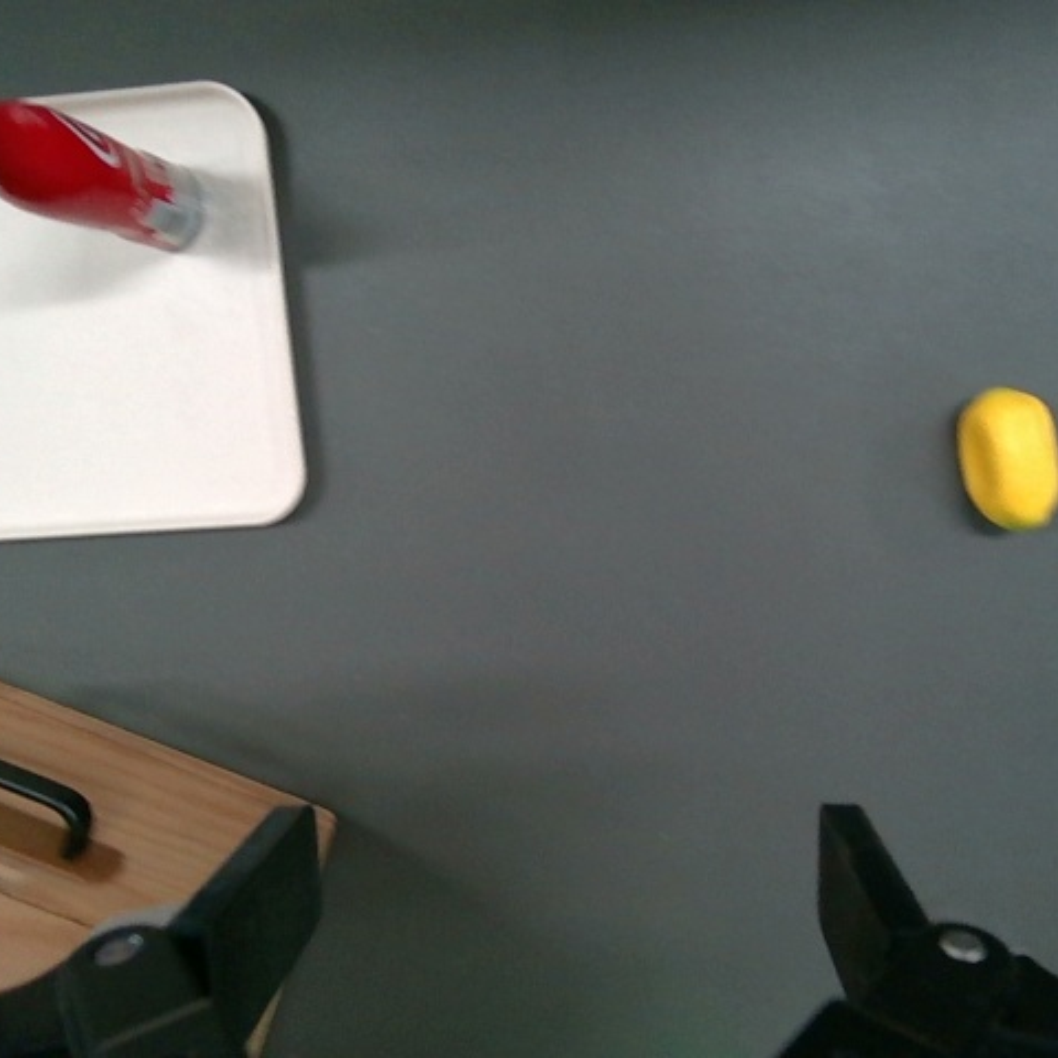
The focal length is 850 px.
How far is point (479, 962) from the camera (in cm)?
58.6
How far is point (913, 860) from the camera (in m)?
0.560
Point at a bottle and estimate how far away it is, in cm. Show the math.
Location: (36, 155)
Opposite edges: (28, 210), (60, 113)
Size in pixels = √((60 − 28)² + (210 − 113)²) = 102 px
Actual size ≈ 4.9 cm
Distance from the camera = focal length × actual size / size in pixels = 850 × 4.9 / 102 = 40.8 cm
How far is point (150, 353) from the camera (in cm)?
53.6
